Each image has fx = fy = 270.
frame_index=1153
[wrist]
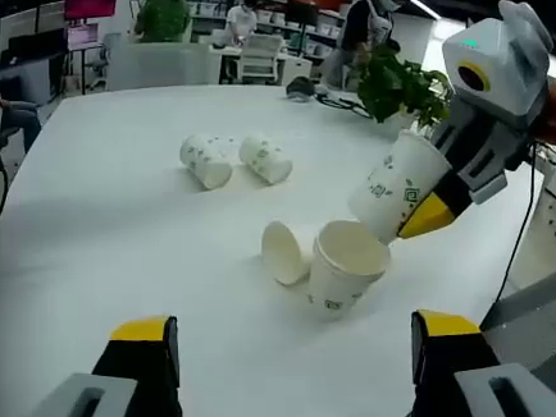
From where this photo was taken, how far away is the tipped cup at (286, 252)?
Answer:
11.9 inches
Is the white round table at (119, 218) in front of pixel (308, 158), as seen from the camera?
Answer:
Yes
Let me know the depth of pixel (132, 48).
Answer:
32.9 inches
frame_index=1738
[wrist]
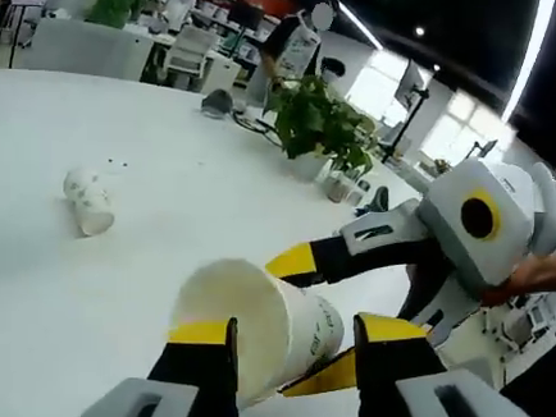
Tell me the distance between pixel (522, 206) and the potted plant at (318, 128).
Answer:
27.0 inches
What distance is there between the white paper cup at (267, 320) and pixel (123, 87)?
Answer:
39.6 inches
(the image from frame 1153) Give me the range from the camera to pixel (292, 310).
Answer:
11.3 inches
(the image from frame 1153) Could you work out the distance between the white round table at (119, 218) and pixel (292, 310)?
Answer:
10.8 inches
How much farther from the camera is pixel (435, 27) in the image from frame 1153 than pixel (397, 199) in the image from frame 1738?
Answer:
116.1 inches
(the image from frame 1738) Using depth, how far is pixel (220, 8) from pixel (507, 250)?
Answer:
219.3 inches
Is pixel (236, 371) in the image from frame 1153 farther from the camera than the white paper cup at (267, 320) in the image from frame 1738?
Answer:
Yes
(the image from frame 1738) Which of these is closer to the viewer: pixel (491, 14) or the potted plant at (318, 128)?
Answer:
The potted plant at (318, 128)
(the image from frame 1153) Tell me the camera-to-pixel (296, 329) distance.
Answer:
10.6 inches
